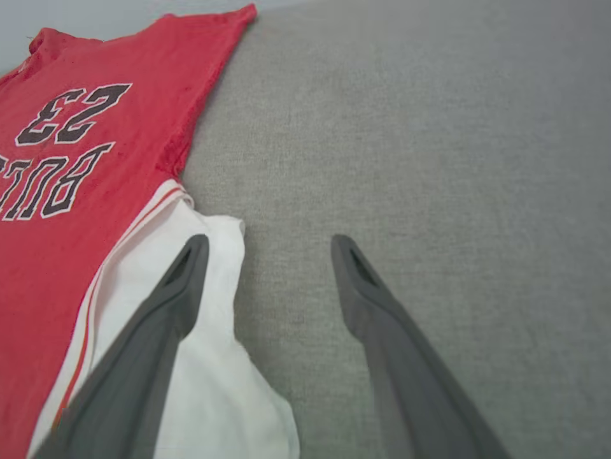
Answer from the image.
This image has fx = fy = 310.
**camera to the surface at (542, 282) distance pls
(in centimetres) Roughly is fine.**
about 15 cm

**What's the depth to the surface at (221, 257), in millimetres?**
about 157 mm

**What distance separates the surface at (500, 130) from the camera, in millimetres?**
about 198 mm

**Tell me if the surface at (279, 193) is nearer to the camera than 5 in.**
no

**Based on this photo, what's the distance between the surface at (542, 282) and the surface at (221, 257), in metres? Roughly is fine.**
about 0.15 m

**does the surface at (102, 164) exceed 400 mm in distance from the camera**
no

